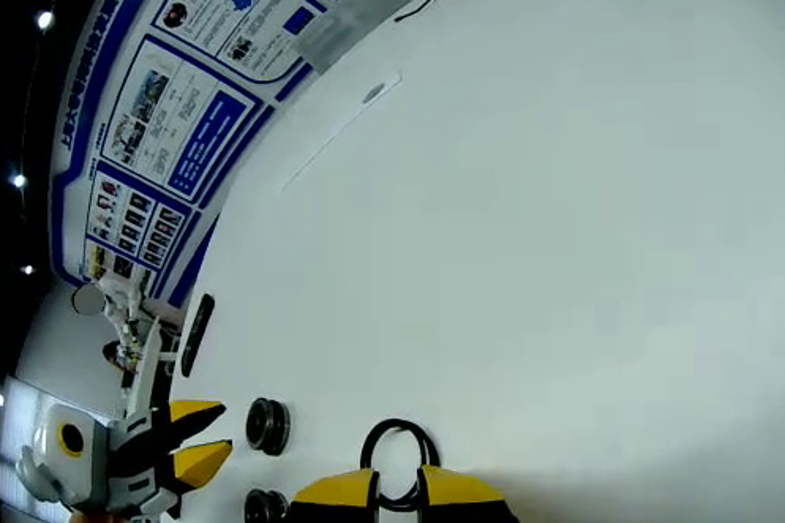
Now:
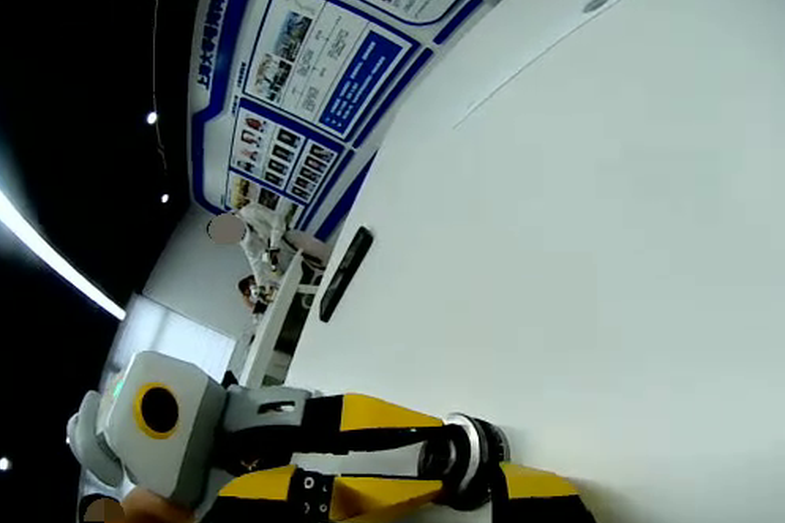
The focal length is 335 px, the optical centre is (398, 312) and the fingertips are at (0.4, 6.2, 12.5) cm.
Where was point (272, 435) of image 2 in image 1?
[139, 443]
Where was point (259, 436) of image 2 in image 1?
[133, 447]
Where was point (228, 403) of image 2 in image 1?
[109, 435]
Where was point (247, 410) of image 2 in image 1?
[120, 433]
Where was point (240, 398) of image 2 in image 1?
[115, 429]
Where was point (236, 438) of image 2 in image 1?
[119, 453]
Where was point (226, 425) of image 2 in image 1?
[111, 448]
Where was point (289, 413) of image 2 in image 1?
[144, 424]
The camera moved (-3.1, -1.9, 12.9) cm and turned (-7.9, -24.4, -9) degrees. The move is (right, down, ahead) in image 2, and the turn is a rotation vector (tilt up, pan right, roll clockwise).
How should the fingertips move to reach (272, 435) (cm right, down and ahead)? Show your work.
Same point in image 1: (139, 443)
Lens distortion: too large to triangulate
Depth by eye ~ 15.6 cm
Right of the camera ~ -6.5 cm
Down from the camera ~ 6.4 cm
From the fingertips = (right, down, depth) - fingertips = (-6.5, 6.4, 15.6) - (0.4, 6.2, 12.5) = (-6.9, 0.2, 3.1) cm
If I closed now, would that point be between the fingertips? no
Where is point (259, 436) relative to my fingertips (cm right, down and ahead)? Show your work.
Same point in image 1: (133, 447)
Lens distortion: too large to triangulate
Depth by eye ~ 15.6 cm
Right of the camera ~ -7.3 cm
Down from the camera ~ 6.5 cm
From the fingertips = (right, down, depth) - fingertips = (-7.3, 6.5, 15.6) - (0.4, 6.2, 12.5) = (-7.7, 0.3, 3.1) cm
If I closed now, would that point be between the fingertips? no
